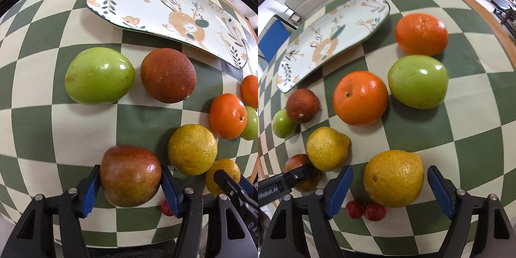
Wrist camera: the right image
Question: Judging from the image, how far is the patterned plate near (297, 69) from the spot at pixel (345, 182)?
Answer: Approx. 25.0 cm

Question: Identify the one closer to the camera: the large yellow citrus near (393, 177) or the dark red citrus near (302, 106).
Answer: The large yellow citrus

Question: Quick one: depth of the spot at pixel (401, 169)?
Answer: Approx. 10.0 cm

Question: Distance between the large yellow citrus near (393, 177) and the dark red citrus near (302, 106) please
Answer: Approx. 14.7 cm

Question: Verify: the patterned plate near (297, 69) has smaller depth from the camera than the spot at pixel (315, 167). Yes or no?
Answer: No

